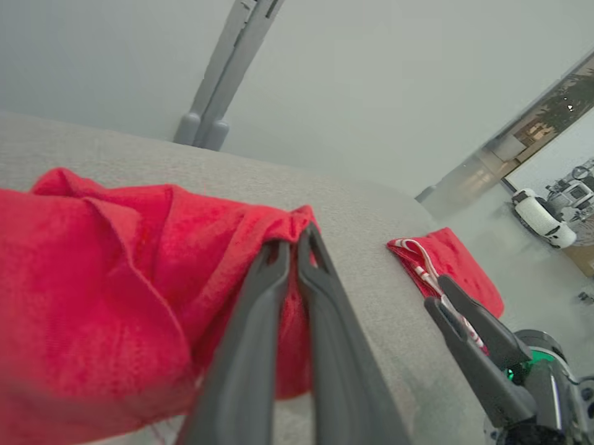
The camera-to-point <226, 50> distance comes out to 52 cm.
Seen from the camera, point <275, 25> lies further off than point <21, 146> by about 31 cm.
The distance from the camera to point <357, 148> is 90 cm.
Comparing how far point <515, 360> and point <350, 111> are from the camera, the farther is point <350, 111>.
